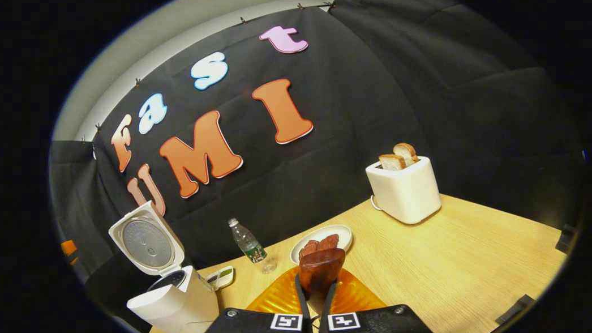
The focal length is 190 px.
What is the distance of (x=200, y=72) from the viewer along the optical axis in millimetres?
661

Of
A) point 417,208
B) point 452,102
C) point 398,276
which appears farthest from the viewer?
point 452,102

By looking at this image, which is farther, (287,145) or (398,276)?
(287,145)

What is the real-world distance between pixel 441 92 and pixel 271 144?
2.302 feet

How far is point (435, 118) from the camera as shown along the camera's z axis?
536 mm

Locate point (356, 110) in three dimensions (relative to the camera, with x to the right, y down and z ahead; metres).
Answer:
(0.239, -0.264, 0.671)

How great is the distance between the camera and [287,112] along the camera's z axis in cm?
67.5

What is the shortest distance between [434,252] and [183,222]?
3.098 feet

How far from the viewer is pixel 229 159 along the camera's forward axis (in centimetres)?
68.1

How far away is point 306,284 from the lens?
0.09m

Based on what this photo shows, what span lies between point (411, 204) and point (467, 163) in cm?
42.4

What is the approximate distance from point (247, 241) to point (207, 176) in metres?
0.37

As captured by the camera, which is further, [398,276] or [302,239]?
[302,239]

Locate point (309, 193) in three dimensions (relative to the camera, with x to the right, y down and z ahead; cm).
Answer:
(5.4, 12.1, 69.5)

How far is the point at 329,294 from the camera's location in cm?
7.8

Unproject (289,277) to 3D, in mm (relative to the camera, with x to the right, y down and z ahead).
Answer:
(-6, 83, 100)

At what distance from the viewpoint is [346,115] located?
0.67m

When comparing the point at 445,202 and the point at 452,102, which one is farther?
the point at 452,102

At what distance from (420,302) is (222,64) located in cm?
106.8

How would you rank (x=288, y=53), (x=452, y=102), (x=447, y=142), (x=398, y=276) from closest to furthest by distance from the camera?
(x=398, y=276) < (x=452, y=102) < (x=447, y=142) < (x=288, y=53)

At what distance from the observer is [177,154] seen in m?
0.67

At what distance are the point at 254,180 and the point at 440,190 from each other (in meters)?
0.82

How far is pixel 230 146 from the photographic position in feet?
2.23
